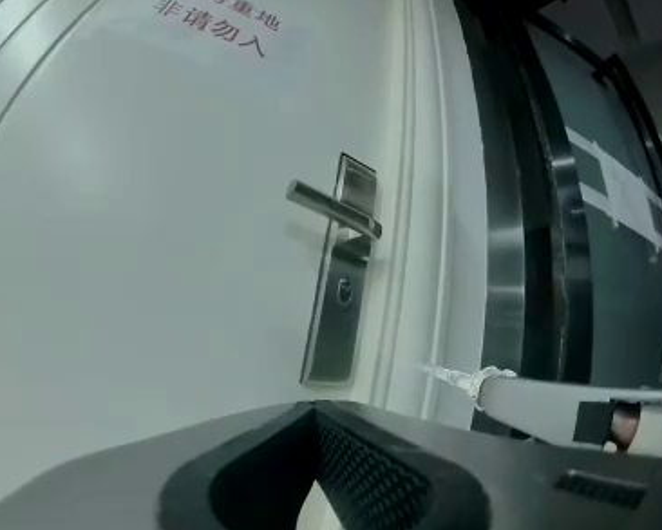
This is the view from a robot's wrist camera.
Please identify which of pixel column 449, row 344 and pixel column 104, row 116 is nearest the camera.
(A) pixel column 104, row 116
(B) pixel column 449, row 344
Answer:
A
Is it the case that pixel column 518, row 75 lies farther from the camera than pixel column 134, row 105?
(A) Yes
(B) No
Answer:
A
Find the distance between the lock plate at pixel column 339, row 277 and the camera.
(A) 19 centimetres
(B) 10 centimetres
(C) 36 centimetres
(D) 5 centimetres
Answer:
C
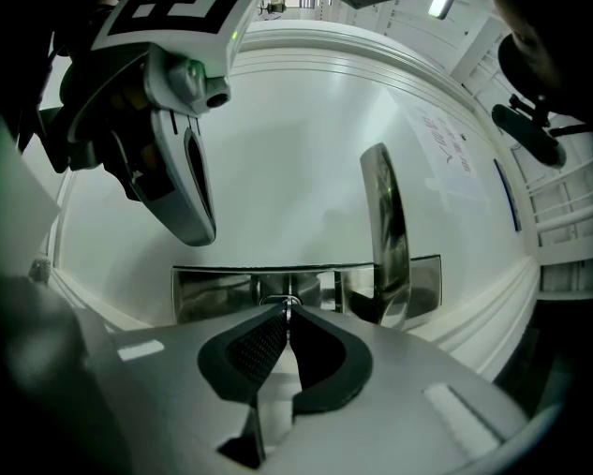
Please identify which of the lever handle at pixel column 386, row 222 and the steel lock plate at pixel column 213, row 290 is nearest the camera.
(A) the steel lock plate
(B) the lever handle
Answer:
B
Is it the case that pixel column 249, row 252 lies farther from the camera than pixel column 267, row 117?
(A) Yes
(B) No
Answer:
B
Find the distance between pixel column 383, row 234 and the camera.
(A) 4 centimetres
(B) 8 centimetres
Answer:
B
